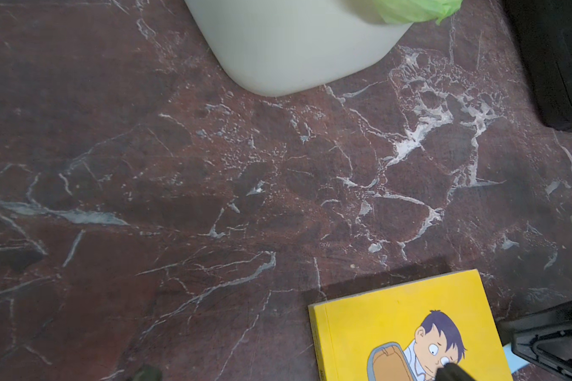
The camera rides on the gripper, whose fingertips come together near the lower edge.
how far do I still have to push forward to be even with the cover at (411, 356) 7.6 centimeters
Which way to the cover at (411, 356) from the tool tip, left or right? right
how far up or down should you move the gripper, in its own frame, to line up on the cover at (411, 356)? down 8.9 centimeters
